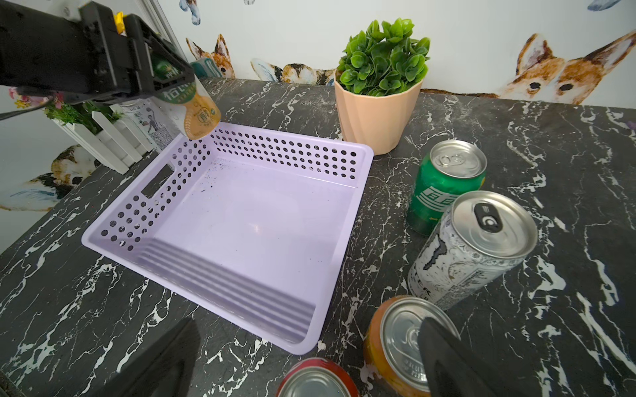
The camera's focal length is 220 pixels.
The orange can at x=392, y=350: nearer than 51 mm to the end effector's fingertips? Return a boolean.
False
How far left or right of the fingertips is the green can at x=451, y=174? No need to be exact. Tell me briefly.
Approximately 148 mm to the right.
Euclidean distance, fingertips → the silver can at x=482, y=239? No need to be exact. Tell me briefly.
The gap is 144 mm.
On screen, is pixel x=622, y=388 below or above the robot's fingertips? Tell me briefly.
In the photo, pixel x=622, y=388 is below the robot's fingertips.
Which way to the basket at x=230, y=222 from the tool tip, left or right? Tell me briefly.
It's left for the basket.
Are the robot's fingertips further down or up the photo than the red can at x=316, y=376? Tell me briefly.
The robot's fingertips are further up in the photo.
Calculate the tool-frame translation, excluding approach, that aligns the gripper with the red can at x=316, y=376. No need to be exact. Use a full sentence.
Move the gripper 5 mm to the right and 84 mm down.
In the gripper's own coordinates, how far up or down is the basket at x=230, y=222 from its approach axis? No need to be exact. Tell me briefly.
It's 112 mm down.
